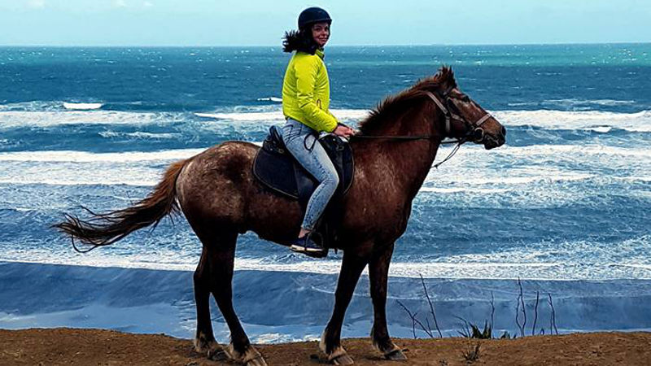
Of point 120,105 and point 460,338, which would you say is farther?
point 120,105

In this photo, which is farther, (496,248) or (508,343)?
(496,248)

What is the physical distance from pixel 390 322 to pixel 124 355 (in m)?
5.31

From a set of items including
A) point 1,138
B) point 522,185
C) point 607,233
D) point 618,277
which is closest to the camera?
point 618,277

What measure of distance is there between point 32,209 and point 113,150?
12243mm

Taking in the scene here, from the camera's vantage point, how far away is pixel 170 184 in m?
7.48

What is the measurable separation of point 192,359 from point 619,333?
4100 mm

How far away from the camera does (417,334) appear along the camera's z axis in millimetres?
11867

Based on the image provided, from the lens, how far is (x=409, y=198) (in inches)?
289

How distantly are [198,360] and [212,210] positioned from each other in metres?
1.45

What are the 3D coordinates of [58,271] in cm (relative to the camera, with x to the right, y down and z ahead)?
(-458, 151, 1445)

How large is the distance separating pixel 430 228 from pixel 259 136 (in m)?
18.3

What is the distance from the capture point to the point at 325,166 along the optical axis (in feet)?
22.6

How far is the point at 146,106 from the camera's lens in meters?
51.6

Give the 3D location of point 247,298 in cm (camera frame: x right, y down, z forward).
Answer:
(-121, 180, 1309)

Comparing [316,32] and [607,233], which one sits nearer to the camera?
[316,32]

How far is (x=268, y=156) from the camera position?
279 inches

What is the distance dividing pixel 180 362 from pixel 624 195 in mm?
15937

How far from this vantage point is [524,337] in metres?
8.15

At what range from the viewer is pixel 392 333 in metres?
11.6

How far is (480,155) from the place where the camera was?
2773 cm

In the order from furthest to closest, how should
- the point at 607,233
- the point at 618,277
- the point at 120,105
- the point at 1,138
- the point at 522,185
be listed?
the point at 120,105 > the point at 1,138 > the point at 522,185 > the point at 607,233 > the point at 618,277

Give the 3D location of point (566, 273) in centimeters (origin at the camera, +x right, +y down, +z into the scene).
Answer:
(407, 153, 1420)
